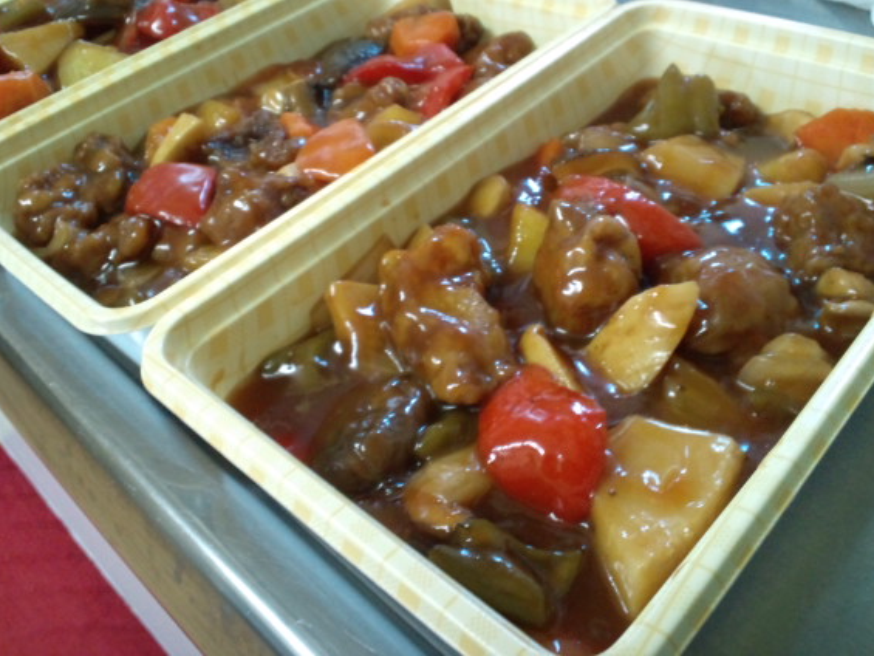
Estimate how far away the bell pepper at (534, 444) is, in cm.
16.5
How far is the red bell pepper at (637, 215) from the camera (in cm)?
22.1
